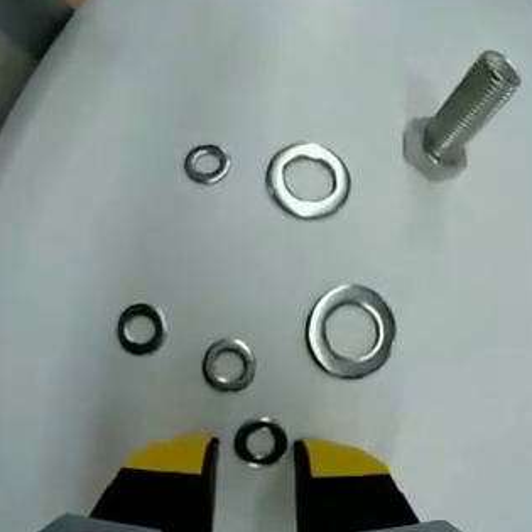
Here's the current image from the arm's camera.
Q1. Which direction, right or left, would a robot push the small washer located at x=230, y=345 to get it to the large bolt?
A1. right

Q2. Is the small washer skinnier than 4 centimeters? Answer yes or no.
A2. yes

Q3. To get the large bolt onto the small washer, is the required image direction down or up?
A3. down

